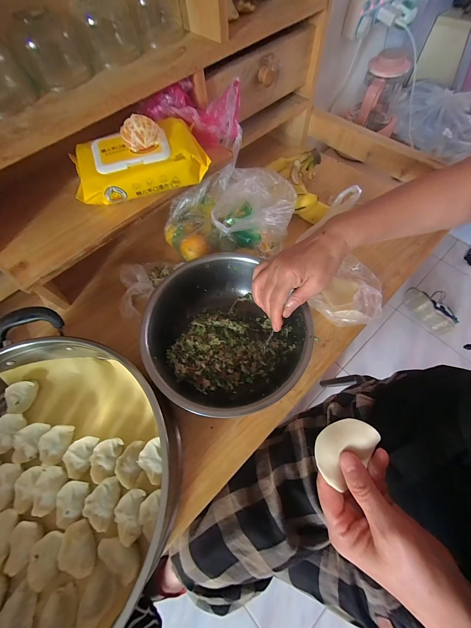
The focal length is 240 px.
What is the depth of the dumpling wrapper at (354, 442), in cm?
22.3
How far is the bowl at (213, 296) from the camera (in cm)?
34.8
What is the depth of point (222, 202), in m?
0.37
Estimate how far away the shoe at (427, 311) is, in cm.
106.2
